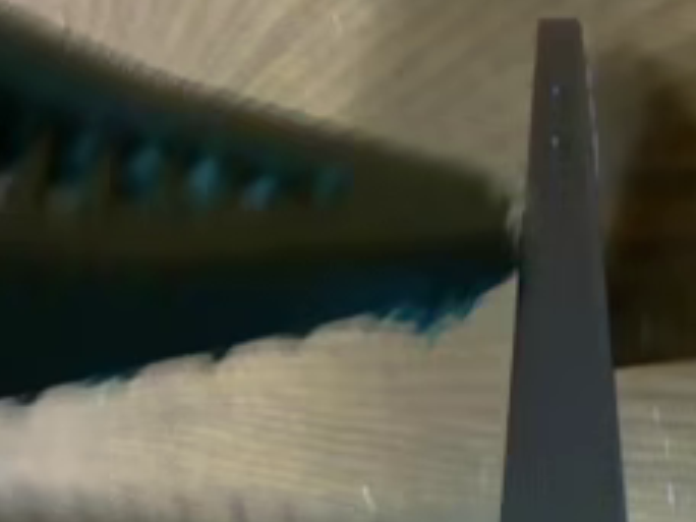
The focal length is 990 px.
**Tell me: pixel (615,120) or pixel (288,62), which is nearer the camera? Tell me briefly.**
Should be pixel (615,120).

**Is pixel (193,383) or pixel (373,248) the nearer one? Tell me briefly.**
Looks like pixel (373,248).

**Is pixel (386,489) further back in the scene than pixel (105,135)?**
Yes

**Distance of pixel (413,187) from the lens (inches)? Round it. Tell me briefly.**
Its depth is about 4 inches.

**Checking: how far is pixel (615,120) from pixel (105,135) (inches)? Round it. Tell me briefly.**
Approximately 4 inches.

